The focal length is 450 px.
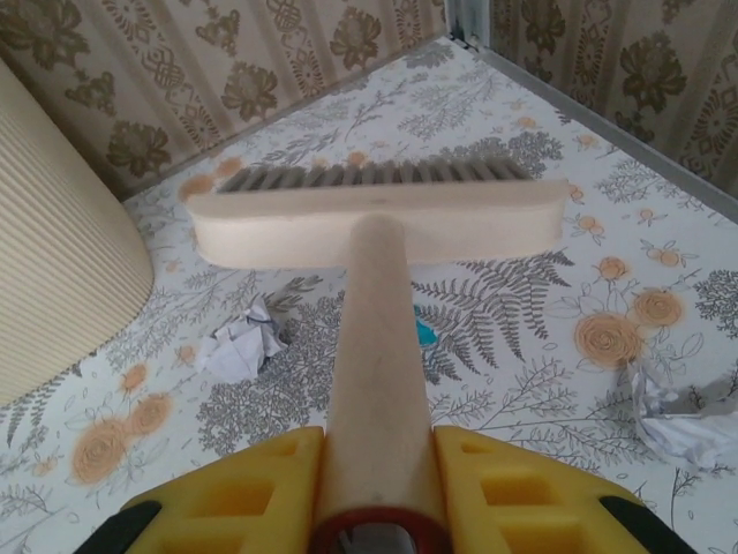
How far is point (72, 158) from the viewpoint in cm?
36.5

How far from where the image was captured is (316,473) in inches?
3.19

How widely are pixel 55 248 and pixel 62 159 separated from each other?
2.79 inches

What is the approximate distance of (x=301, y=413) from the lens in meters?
0.310

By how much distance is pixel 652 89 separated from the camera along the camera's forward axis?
0.401 m

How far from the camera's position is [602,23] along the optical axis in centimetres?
41.1

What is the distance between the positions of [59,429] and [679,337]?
0.448 meters

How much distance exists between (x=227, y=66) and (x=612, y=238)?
42.3cm

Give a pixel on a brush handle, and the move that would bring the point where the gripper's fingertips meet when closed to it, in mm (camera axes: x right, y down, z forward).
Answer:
(376,336), offset (0, -21, 13)

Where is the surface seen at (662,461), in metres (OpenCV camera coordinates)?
(0.162, 0.103, 0.248)

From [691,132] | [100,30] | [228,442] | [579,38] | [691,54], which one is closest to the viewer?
[228,442]

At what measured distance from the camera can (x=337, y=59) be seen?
0.541 meters

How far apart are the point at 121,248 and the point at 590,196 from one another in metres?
0.385

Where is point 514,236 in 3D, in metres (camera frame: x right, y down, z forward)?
(0.055, -0.016, 0.173)

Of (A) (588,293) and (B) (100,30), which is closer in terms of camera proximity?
(A) (588,293)

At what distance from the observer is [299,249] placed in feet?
0.575

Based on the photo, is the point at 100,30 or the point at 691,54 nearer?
the point at 691,54

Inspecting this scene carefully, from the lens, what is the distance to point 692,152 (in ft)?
1.301
